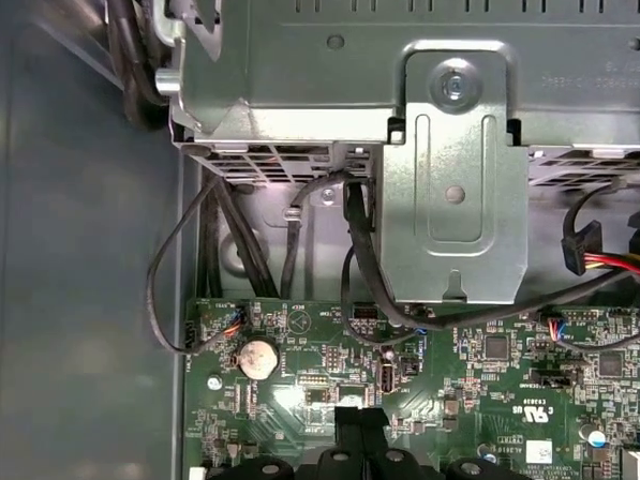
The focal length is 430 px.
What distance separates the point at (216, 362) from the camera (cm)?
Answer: 22.3
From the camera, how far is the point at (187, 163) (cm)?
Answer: 22.1
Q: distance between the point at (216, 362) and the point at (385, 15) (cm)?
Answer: 18.0
